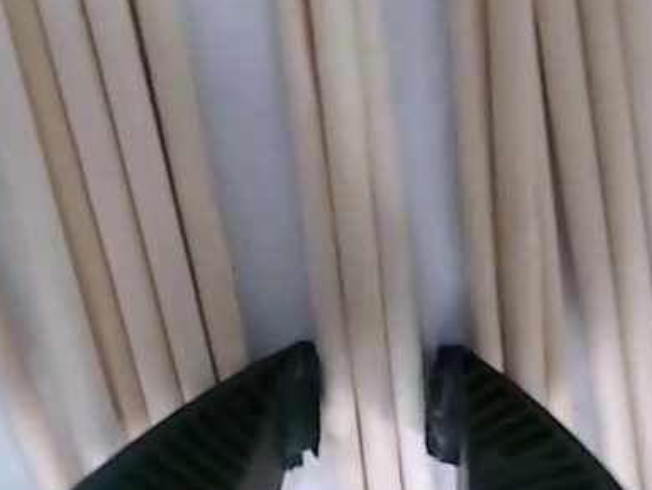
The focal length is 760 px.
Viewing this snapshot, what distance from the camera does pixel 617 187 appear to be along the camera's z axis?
12.2 centimetres

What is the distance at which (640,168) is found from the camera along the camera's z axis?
121 mm

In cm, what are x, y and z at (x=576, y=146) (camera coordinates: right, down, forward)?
(4.0, -1.6, 12.0)

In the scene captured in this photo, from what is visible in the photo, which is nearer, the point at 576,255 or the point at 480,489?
the point at 480,489

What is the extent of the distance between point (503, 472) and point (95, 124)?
0.252 feet

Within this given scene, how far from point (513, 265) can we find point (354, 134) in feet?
0.113

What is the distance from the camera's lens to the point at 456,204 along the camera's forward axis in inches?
4.94

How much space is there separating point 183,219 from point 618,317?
0.247 feet

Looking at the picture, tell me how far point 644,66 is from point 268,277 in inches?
2.69

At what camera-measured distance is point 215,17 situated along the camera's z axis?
11.6 centimetres

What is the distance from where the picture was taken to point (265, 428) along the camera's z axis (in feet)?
0.356

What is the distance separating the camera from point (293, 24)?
11.5 centimetres

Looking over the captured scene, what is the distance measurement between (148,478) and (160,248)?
39 mm

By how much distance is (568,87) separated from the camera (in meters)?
0.118

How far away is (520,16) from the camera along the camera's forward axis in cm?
11.3

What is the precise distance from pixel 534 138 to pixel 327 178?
3.3cm

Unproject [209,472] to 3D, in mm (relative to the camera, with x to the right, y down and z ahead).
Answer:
(-15, 29, 99)

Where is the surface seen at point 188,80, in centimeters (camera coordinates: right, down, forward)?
(-2.1, -2.5, 11.6)

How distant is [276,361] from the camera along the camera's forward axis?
0.405 ft

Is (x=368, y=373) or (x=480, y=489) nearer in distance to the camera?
(x=480, y=489)

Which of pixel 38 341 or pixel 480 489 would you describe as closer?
pixel 480 489
